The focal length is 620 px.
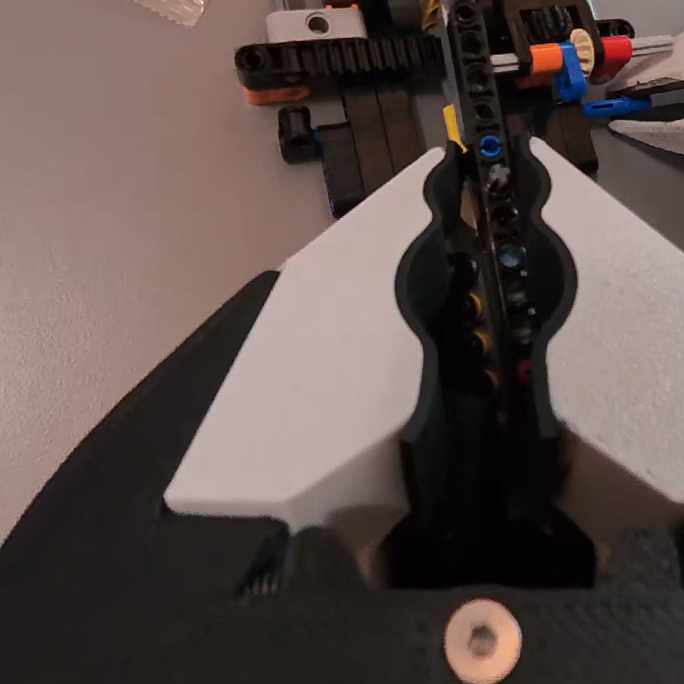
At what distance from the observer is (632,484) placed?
6.4 cm

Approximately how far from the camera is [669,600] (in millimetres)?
52

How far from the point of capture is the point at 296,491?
7.1 centimetres

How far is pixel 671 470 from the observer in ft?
0.210

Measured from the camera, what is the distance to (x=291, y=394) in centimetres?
8.1

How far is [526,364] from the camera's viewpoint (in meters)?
0.129

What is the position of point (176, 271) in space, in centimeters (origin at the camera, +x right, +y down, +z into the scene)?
(-3.5, -1.8, 15.1)

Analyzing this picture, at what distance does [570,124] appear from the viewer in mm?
147

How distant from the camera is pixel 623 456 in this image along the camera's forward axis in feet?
0.216

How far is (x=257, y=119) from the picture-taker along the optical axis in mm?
155
